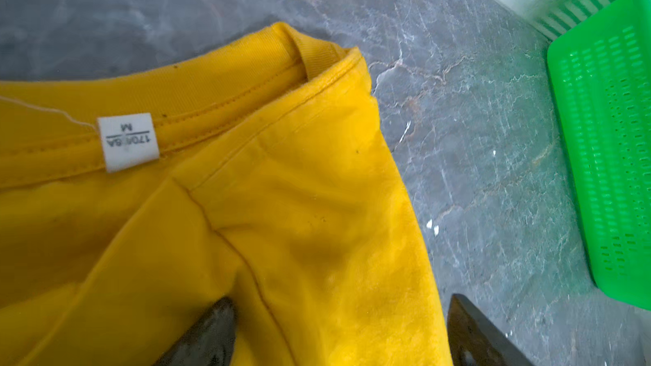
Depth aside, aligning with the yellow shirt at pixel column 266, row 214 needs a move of 2.9cm left and 2.3cm up.
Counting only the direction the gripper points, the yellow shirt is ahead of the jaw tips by 2.3cm.
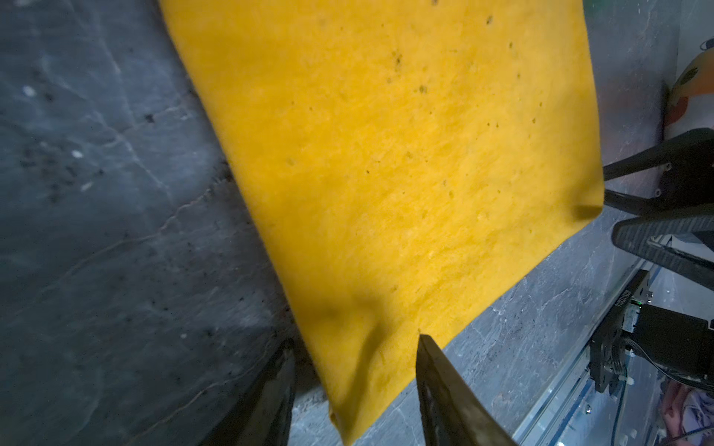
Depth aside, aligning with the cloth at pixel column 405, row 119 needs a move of 1.9cm right and 7.5cm up.
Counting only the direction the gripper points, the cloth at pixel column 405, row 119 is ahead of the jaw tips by 3.8cm.
